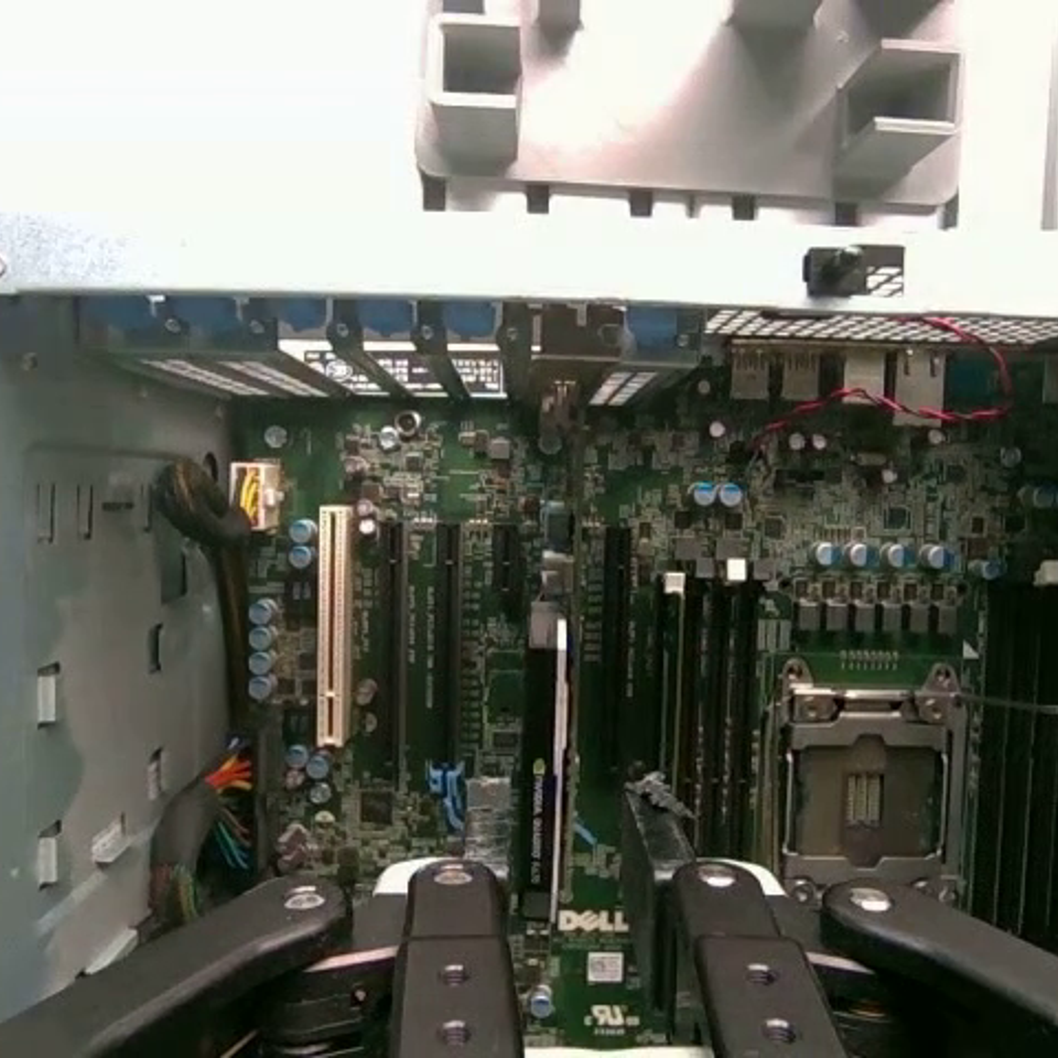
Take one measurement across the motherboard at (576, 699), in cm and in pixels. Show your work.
Real span: about 27.6 cm
Endpoints: (261, 711), (1004, 683)
Span in pixels = sqrt((1004 - 261)^2 + (711 - 683)^2) = 744 px
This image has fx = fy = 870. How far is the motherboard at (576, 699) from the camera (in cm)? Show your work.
Distance = focal length * real span / span in pixels = 870 * 27.6 / 744 = 32.3 cm
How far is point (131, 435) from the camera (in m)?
0.241
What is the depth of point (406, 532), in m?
0.317
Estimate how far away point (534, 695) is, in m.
0.248
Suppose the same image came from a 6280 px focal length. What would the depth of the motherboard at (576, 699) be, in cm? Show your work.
Distance = focal length * real span / span in pixels = 6280 * 27.6 / 744 = 233.0 cm
